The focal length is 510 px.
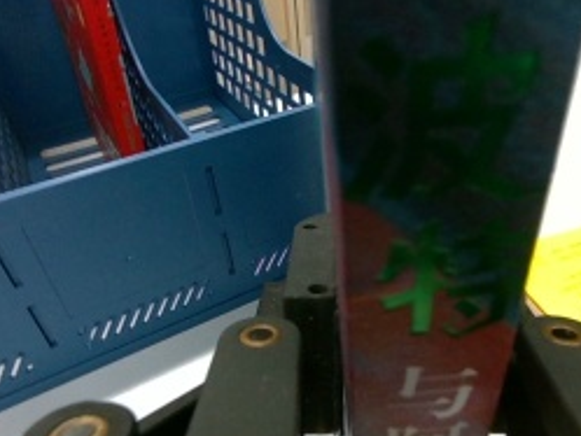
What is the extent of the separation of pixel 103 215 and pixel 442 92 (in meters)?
0.18

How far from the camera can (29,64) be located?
393 mm

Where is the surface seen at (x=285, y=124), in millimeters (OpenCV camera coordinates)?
(-1, -41, 221)

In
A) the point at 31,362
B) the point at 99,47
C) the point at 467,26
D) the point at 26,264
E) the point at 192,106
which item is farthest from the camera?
the point at 192,106

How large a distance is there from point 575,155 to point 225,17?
0.28m

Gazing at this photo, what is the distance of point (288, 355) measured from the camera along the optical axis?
0.228 feet

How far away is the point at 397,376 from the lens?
0.212 feet

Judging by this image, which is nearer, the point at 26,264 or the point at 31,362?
the point at 26,264

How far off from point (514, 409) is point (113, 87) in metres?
0.24

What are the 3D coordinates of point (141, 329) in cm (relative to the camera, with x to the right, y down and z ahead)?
(-6.8, 5.2, 23.9)

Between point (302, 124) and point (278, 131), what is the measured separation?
1.2 cm

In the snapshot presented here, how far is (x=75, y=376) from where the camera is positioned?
23.4cm

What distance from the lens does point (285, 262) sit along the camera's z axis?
26.1cm

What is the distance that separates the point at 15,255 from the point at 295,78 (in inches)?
6.99

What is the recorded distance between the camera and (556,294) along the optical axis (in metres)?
0.22

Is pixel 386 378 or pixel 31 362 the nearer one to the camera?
pixel 386 378

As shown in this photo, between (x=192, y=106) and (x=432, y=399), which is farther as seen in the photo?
(x=192, y=106)

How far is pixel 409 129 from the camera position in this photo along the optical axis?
0.141 feet

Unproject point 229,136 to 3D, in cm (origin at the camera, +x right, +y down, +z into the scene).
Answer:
(-2.4, -3.4, 21.1)

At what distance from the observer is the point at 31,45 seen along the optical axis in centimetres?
38.8

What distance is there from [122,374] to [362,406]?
0.19m

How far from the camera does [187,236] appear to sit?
0.744ft

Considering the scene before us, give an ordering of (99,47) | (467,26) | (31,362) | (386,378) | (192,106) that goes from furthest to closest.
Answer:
(192,106), (99,47), (31,362), (386,378), (467,26)
